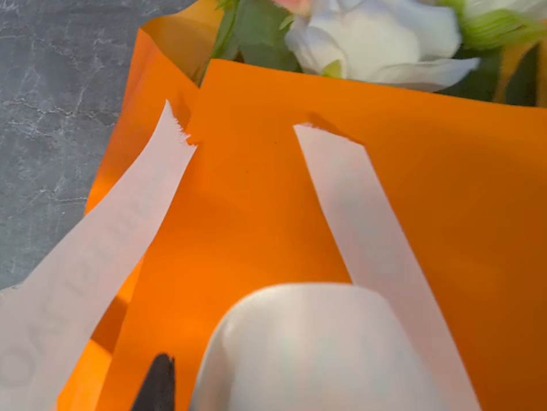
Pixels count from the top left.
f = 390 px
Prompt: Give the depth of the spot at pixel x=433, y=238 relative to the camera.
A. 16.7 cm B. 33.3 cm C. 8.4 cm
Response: A. 16.7 cm

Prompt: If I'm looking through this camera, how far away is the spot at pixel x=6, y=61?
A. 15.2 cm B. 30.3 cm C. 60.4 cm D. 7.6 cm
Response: B. 30.3 cm

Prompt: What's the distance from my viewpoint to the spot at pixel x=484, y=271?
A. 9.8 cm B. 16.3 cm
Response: B. 16.3 cm

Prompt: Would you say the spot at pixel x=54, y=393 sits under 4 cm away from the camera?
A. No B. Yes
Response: A. No

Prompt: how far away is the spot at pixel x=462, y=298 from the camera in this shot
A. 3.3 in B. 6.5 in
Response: B. 6.5 in

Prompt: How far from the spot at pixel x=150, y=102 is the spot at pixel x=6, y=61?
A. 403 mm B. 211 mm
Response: B. 211 mm

